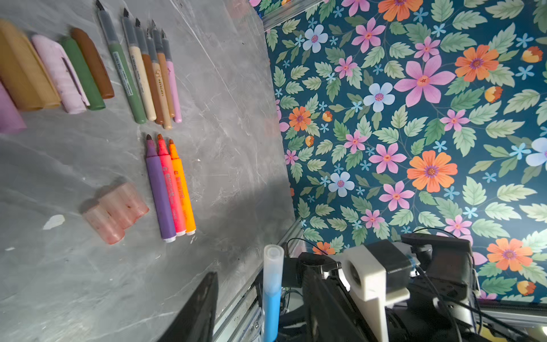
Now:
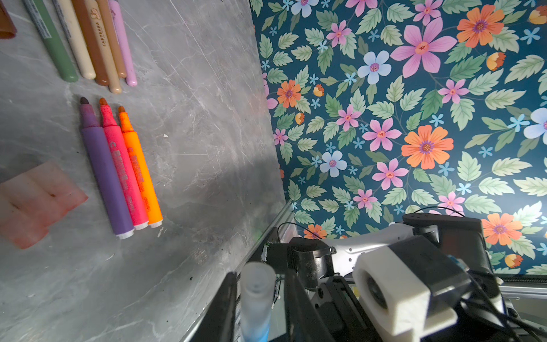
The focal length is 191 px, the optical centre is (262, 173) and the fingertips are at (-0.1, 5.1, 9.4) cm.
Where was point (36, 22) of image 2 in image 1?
[124, 85]
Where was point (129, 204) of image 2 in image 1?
[174, 215]
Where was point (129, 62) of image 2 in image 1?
[177, 105]
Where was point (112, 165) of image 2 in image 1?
[164, 185]
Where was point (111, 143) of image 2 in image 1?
[164, 168]
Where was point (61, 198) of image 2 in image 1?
[133, 209]
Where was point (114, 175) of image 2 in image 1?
[165, 193]
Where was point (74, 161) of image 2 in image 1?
[139, 181]
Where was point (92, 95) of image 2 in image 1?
[153, 131]
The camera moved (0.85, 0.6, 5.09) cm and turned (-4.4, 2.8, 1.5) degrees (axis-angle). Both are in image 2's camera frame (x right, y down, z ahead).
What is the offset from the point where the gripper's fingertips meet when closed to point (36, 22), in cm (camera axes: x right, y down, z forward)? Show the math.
Match in image 1: (124, 85)
Lens distortion: small
Corrected for the turn = (124, 85) rotated by (4.4, -2.8, -1.5) degrees = (101, 67)
Disparity in x = 101 − 36 = 65 px
Pixels from centre = 101 − 262 = -161 px
Depth = (focal length × move right − pixels from centre × move ahead) / disparity = (191 × 0.85 − (-161) × 5.09) / 65 = (162.35 − (-819.49)) / 65 = 981.84 / 65 = 15.1 cm
Right of the camera ≈ -17.9 cm
Down from the camera ≈ -11.2 cm
From the fingertips = (right, down, depth) − fingertips = (-17.9, -11.2, 15.1) − (-0.1, 5.1, 9.4) = (-17.8, -16.3, 5.7) cm
Between the fingers? no
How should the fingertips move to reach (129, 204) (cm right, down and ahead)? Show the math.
Match in image 1: (174, 215)
Lens distortion: small
Corrected for the turn = (174, 215) rotated by (4.4, -2.8, -1.5) degrees = (165, 203)
Disparity in x = 165 − 129 = 36 px
Pixels from centre = 165 − 262 = -97 px
Depth = (focal length × move right − pixels from centre × move ahead) / disparity = (191 × 0.85 − (-97) × 5.09) / 36 = (162.35 − (-493.73)) / 36 = 656.08 / 36 = 18.2 cm
Right of the camera ≈ -12.6 cm
Down from the camera ≈ 2.7 cm
From the fingertips = (right, down, depth) − fingertips = (-12.6, 2.7, 18.2) − (-0.1, 5.1, 9.4) = (-12.5, -2.4, 8.8) cm
Between the fingers? no
